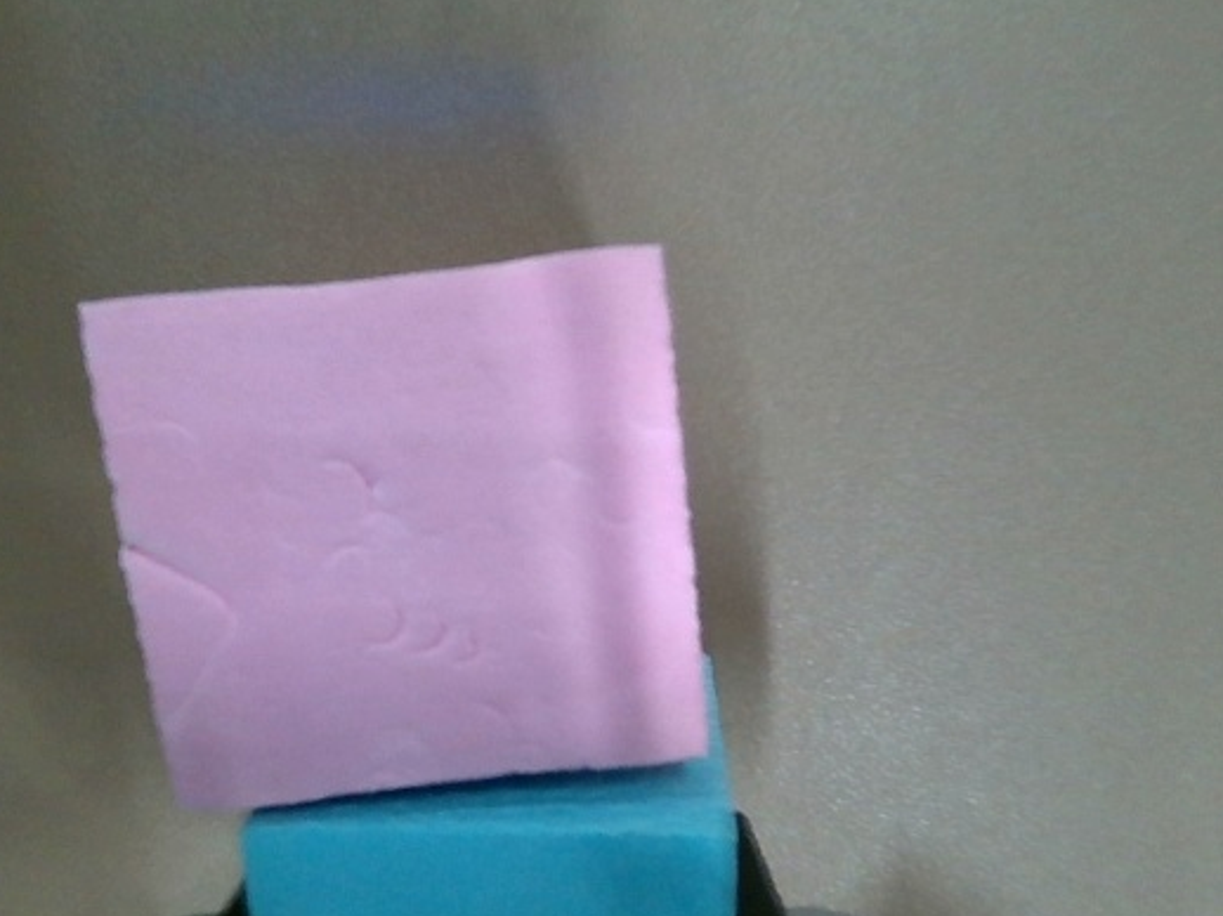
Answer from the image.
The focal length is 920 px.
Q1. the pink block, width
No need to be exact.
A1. I'd say 63 mm.

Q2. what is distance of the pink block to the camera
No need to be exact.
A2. The depth is 100 mm.

